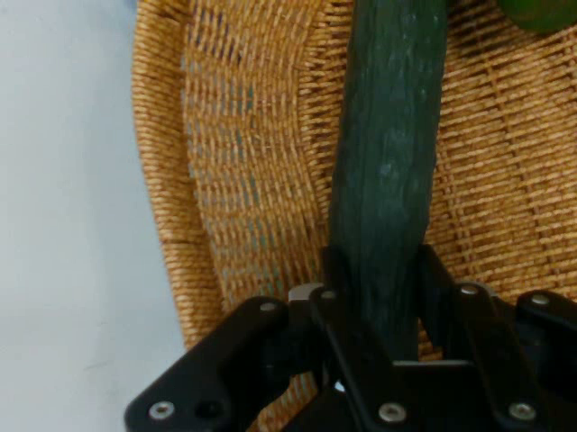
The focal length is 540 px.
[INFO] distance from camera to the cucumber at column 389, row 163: 18.5 cm
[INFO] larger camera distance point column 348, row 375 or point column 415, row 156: Point column 415, row 156
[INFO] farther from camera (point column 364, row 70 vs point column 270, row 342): Point column 364, row 70
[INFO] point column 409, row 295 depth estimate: 18.7 cm
